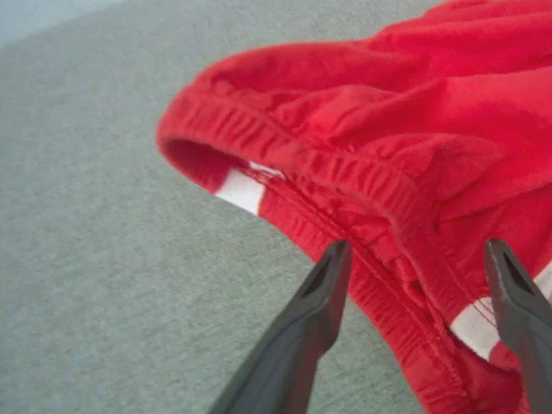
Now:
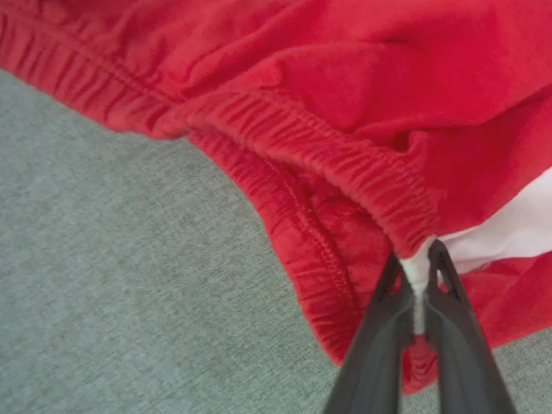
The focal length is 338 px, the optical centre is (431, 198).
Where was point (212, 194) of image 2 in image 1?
hidden
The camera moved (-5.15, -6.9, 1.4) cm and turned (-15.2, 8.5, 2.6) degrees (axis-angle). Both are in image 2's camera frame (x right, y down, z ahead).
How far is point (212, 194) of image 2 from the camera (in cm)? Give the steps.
Same point in image 1: hidden, so can't triangulate
Estimated depth ≈ 13.5 cm
